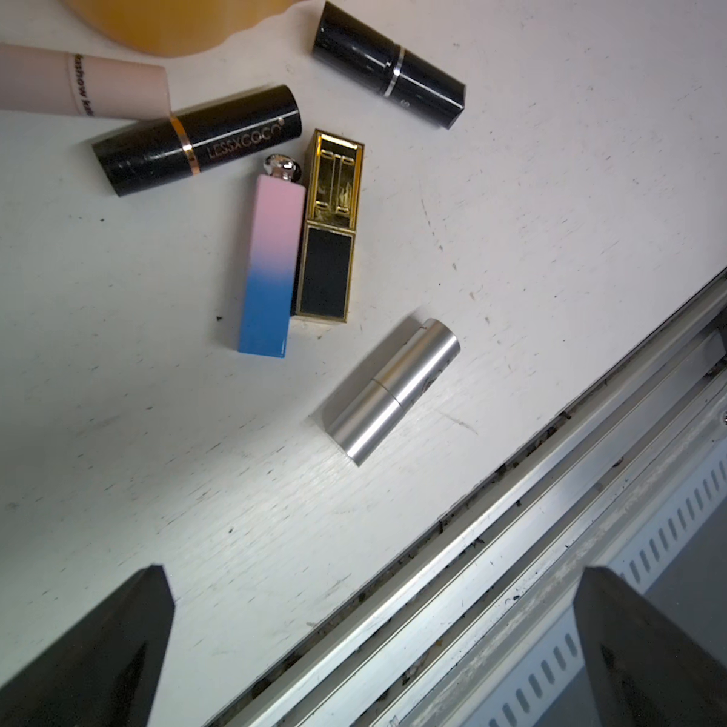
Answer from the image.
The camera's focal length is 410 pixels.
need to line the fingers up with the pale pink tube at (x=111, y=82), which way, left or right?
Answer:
left
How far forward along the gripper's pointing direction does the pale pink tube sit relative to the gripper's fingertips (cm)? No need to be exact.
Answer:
approx. 11 cm
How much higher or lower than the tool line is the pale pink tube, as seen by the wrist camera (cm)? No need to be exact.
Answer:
11 cm up
